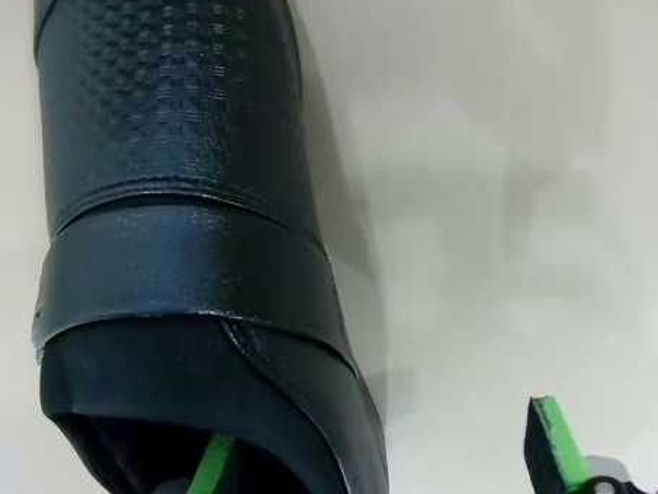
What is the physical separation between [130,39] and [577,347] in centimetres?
18.0

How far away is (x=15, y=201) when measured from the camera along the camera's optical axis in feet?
0.634

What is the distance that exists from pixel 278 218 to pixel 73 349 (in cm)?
5.0

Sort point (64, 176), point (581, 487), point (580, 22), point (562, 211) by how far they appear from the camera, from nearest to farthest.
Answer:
1. point (581, 487)
2. point (64, 176)
3. point (580, 22)
4. point (562, 211)

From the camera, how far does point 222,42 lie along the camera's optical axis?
114 mm

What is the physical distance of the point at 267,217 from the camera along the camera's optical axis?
0.110 metres

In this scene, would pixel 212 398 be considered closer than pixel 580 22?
Yes

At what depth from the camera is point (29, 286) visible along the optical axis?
20.5 cm

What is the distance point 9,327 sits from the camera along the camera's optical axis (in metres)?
0.214

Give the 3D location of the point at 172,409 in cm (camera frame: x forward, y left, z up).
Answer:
(8.8, 2.8, -2.9)

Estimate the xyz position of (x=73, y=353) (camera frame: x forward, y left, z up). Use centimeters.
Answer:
(9.3, 5.0, -2.1)

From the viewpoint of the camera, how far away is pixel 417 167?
170 mm

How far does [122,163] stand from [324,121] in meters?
0.082

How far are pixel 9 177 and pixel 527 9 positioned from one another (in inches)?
8.14

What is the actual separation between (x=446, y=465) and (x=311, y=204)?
0.138 meters

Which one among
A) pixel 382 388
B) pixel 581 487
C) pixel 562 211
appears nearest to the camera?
pixel 581 487

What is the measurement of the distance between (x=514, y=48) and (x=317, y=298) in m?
0.105

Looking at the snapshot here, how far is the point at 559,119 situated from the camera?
15.9cm

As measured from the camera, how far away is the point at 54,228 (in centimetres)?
11.2

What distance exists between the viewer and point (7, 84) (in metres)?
0.178

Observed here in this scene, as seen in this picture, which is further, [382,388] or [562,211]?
[382,388]

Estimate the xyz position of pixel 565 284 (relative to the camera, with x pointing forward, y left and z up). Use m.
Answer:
(0.176, -0.085, -0.013)
